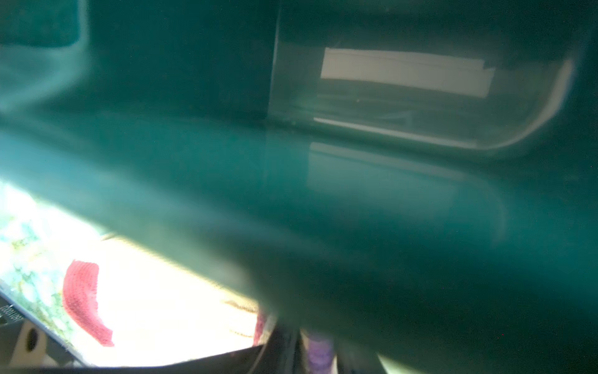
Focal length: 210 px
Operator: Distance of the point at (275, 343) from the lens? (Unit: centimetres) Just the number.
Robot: 6.2
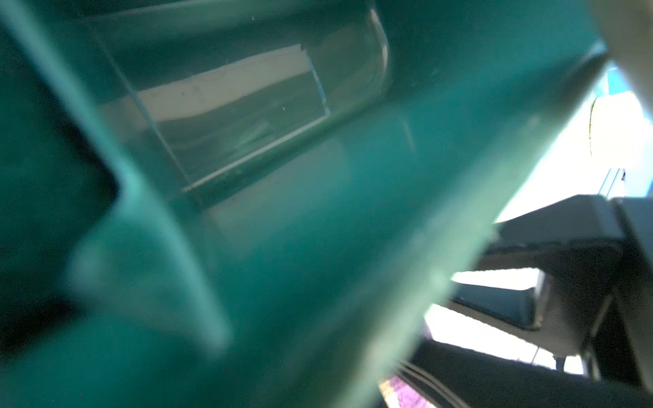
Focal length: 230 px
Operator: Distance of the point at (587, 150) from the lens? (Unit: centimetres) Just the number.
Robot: 31.9
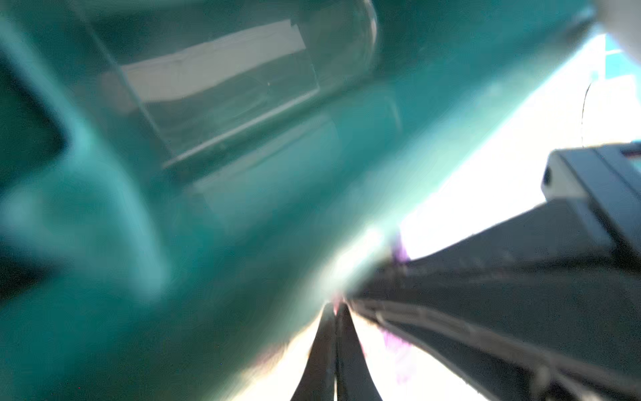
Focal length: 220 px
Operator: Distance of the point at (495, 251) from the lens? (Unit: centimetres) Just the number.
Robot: 6.5
